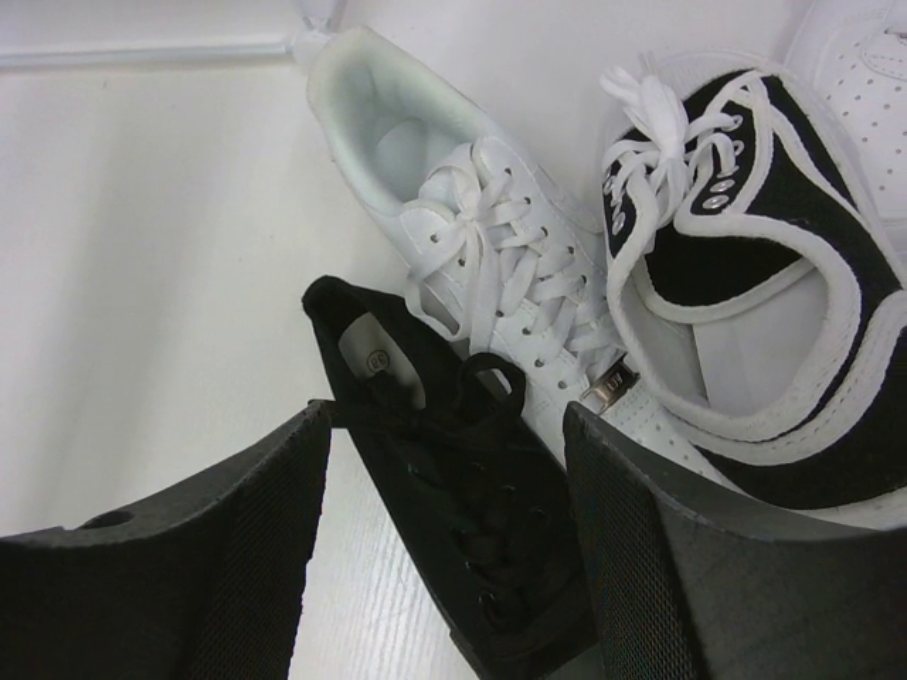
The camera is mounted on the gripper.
The sideways direction that takes the gripper away from the black-and-white sneaker at (x=757, y=298) is left.
The white sneaker at (x=489, y=237), when compared with the black-and-white sneaker at (x=757, y=298) in the photo, sits on the left.
The black-and-white sneaker at (x=757, y=298) lies, in relation to the black sneaker at (x=474, y=492), on the right side of it in the image.
For the white sneaker at (x=489, y=237) versus the black sneaker at (x=474, y=492) in the camera frame, the vertical direction is up.
The answer for where the black-and-white sneaker at (x=757, y=298) is vertically in the image relative to the black sneaker at (x=474, y=492) is up.
